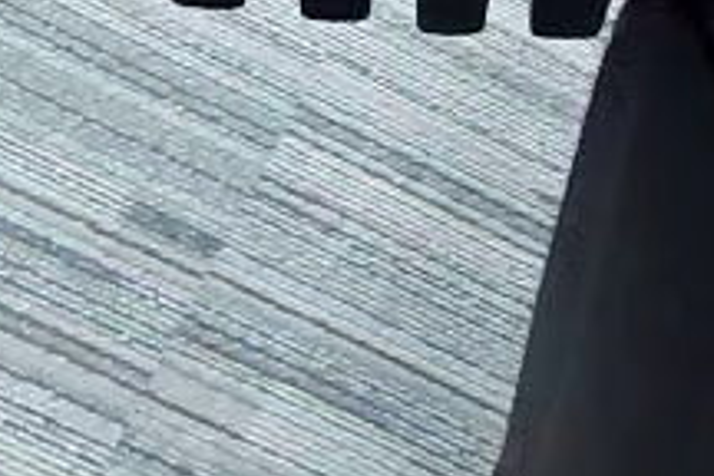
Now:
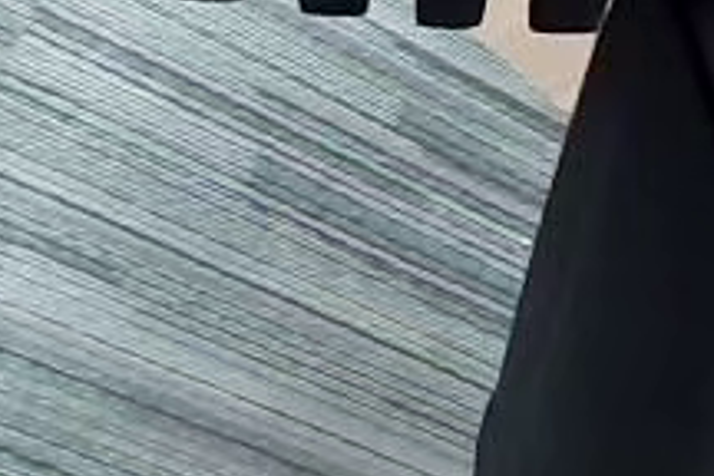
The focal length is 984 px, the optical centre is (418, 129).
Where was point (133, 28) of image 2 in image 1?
[400, 125]
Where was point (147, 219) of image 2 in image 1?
[418, 349]
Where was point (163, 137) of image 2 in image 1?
[434, 251]
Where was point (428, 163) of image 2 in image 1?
out of view
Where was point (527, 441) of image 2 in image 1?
on the gripper
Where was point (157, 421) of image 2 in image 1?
out of view
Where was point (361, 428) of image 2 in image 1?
out of view
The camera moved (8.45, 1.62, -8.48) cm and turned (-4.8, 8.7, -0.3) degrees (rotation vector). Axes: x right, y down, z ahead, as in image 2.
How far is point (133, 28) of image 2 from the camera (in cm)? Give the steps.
Same point in image 1: (400, 125)
Lens distortion: small
Corrected for the turn = (400, 125) rotated by (4.8, -8.7, 0.3) degrees = (249, 41)
Disparity in x = 249 - 133 = 116 px
Pixels from centre = 249 - 418 = -169 px
Depth = (focal length * move right - pixels from centre * move ahead) / disparity = (984 * 8.45 - (-169) * (-8.48)) / 116 = (8314.8 - 1433.12) / 116 = 6881.68 / 116 = 59.3 cm
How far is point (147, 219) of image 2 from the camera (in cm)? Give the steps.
Same point in image 1: (418, 349)
Lens distortion: small
Corrected for the turn = (418, 349) rotated by (4.8, -8.7, 0.3) degrees = (268, 265)
Disparity in x = 268 - 147 = 121 px
Pixels from centre = 268 - 418 = -150 px
Depth = (focal length * move right - pixels from centre * move ahead) / disparity = (984 * 8.45 - (-150) * (-8.48)) / 121 = (8314.8 - 1272) / 121 = 7042.8 / 121 = 58.2 cm
